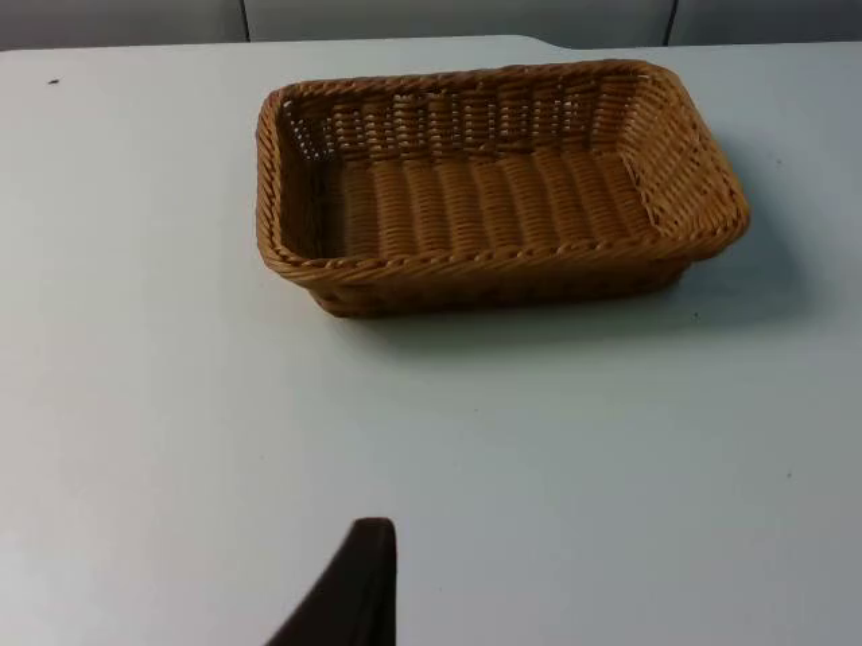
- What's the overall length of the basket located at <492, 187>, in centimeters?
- Around 29.7 centimeters, longest side.
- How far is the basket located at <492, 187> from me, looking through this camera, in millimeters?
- The camera is 604 millimeters from the basket located at <492, 187>.
